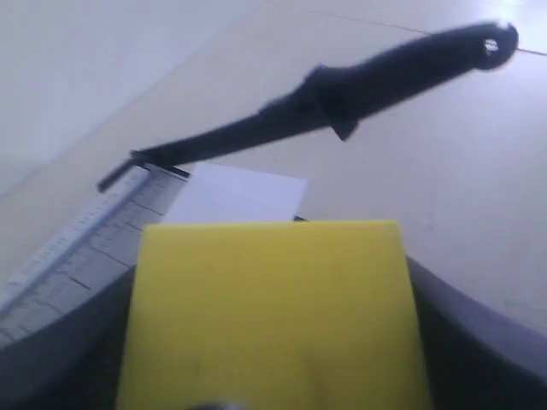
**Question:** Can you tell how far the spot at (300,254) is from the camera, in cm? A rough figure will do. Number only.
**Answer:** 10

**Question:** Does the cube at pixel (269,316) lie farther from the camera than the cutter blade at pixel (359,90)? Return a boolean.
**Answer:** false

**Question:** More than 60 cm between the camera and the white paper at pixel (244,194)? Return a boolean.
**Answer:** false

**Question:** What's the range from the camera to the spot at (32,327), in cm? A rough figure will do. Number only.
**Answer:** 28

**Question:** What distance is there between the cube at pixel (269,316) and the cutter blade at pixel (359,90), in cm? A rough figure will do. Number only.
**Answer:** 15

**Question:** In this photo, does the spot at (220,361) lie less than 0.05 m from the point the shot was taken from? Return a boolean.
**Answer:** false

